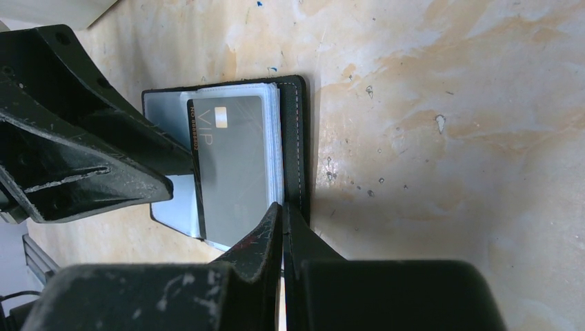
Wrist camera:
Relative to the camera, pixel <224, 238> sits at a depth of 17.6 cm.
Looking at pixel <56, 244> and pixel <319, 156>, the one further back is pixel <56, 244>.
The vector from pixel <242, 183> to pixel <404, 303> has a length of 13.4 cm.
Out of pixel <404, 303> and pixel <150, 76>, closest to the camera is pixel <404, 303>.
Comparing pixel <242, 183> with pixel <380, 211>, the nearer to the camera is pixel <380, 211>.
